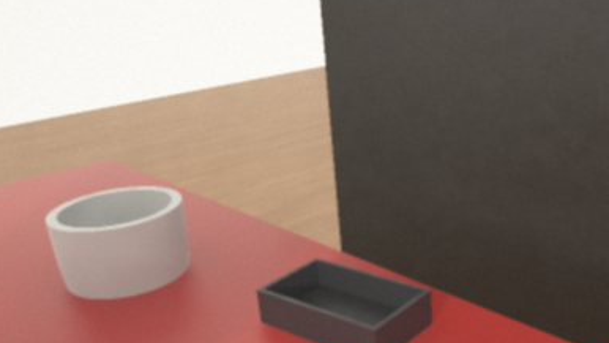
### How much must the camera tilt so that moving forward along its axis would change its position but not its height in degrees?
16 deg

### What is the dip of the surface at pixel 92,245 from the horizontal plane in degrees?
89 deg

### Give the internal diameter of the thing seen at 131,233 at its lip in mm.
56 millimeters

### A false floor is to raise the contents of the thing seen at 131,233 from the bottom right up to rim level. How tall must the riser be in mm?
34 millimeters

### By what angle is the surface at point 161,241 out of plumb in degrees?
1 deg

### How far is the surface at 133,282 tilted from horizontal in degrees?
84 deg

